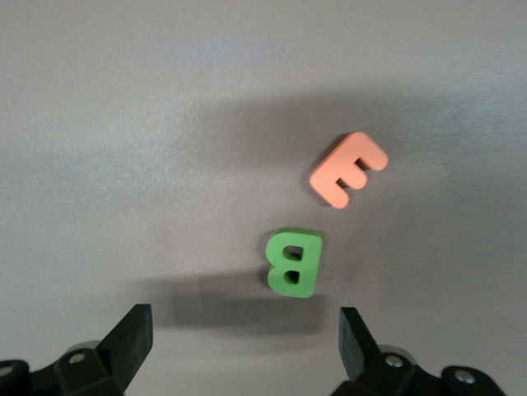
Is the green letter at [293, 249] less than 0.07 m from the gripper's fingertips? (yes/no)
Yes
